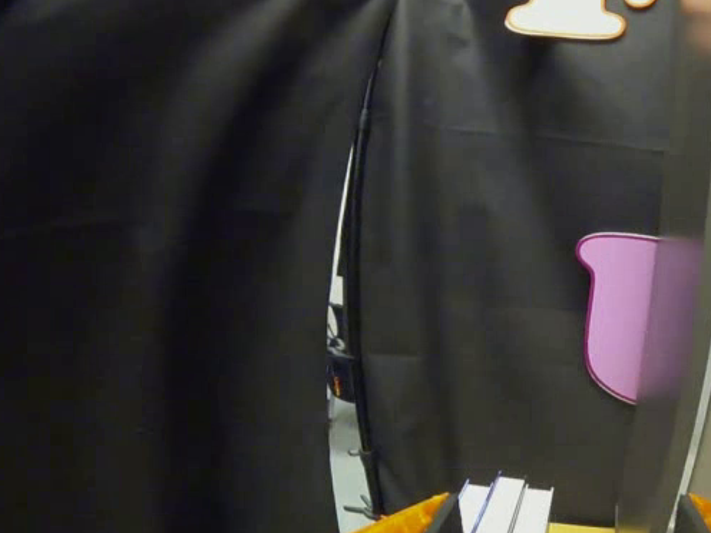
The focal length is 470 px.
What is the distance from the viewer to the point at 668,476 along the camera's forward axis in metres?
0.237

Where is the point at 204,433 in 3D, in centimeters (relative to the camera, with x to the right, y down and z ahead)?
(-21.8, 22.1, 53.9)

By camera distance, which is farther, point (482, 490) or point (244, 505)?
point (244, 505)

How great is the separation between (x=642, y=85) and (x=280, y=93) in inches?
19.19

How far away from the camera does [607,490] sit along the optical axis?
22.74 inches

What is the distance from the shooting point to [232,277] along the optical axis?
0.561m

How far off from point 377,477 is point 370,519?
10.6 cm

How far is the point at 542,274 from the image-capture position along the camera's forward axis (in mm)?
601

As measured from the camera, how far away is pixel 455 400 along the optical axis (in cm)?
67.0

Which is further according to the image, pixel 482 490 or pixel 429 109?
pixel 429 109

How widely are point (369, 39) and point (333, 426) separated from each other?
26.60 inches

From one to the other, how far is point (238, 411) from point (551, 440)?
47.0cm

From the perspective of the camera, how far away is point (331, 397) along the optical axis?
2.350 ft

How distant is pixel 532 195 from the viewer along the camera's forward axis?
59.9 cm

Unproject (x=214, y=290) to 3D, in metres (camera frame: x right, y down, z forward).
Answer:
(-0.177, 0.027, 0.544)

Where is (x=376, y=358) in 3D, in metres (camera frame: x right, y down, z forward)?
(0.027, 0.153, 0.674)

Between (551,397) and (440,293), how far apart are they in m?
0.244

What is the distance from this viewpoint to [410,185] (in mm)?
654

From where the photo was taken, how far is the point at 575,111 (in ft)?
1.823

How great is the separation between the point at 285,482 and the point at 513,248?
513mm
